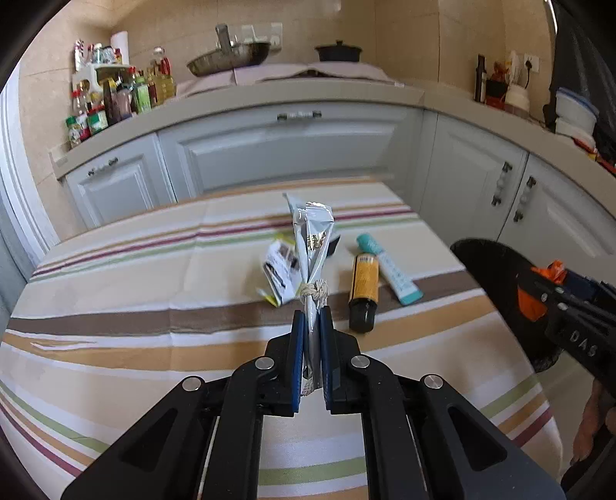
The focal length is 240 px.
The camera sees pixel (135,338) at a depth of 162 millimeters.
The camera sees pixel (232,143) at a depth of 550 millimeters.
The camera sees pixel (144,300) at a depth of 195 millimeters.
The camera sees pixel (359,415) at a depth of 124 millimeters.
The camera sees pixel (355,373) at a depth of 74 millimeters.
